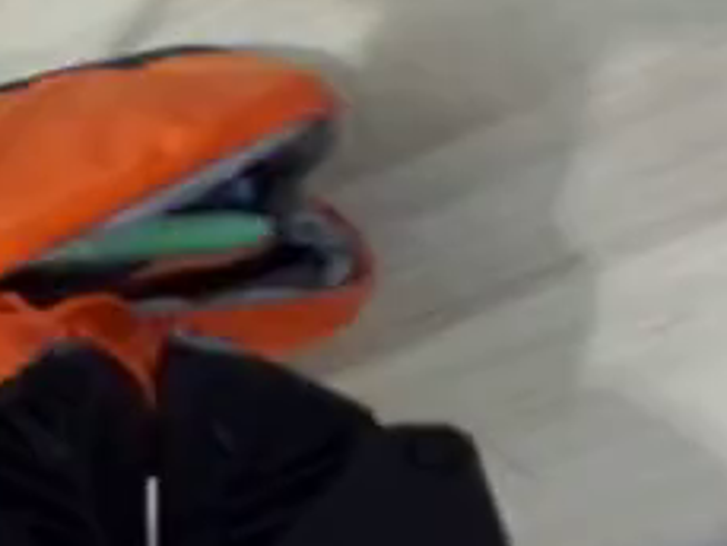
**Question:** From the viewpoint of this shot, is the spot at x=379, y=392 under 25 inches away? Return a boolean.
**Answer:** true

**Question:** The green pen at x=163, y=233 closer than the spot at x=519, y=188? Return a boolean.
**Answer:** true

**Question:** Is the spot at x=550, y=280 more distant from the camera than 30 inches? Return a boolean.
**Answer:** false

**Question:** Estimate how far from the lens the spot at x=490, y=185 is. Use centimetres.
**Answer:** 32.3

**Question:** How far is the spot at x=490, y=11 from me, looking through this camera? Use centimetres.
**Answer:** 31.8

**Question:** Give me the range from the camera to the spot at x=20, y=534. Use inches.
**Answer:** 5.0

